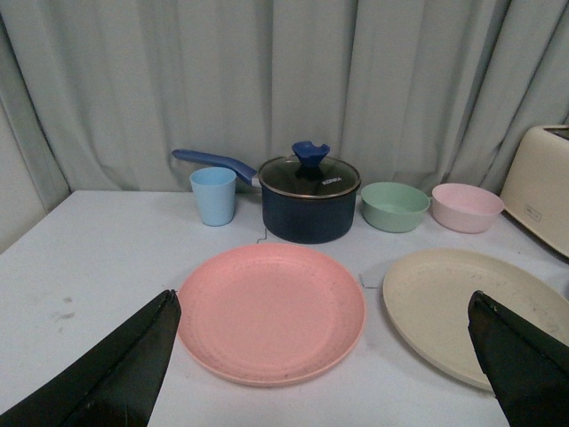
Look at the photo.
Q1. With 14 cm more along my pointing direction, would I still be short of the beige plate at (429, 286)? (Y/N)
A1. Y

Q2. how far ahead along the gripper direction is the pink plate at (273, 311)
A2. 24.8 cm

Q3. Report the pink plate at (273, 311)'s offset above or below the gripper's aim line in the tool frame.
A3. Down by 25.2 cm

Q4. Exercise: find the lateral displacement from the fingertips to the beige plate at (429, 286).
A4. Right by 18.8 cm

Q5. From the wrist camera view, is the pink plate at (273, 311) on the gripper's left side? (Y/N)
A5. Y

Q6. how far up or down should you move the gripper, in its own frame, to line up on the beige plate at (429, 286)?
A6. Down by 24.9 cm

